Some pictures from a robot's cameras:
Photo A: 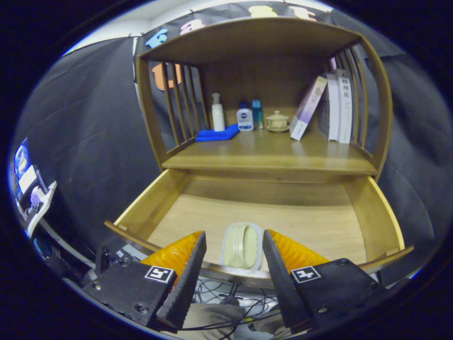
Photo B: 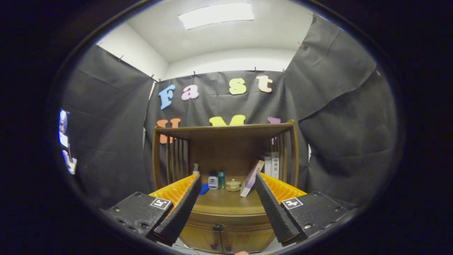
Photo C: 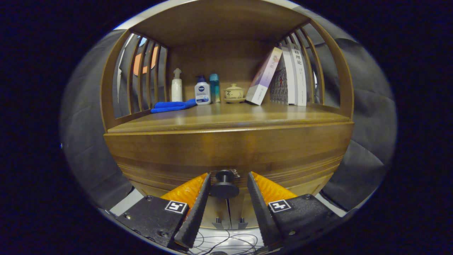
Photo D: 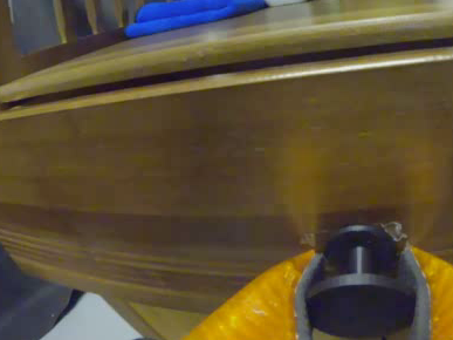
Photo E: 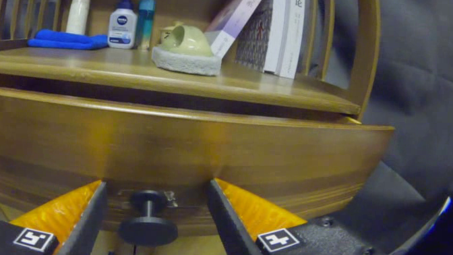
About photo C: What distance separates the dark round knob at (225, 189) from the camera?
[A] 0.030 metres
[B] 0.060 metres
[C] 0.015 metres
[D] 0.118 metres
[D] 0.118 metres
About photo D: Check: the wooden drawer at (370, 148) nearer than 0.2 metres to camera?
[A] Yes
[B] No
[A] Yes
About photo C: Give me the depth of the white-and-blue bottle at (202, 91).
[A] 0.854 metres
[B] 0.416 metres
[B] 0.416 metres
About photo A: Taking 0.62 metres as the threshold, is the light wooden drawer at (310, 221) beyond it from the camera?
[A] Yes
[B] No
[B] No
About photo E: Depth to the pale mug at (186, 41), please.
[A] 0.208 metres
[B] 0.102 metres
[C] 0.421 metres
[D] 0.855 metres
[A] 0.208 metres
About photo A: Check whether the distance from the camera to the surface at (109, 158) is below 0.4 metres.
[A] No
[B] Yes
[A] No
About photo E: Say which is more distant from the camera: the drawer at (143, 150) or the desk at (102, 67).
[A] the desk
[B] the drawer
[A] the desk
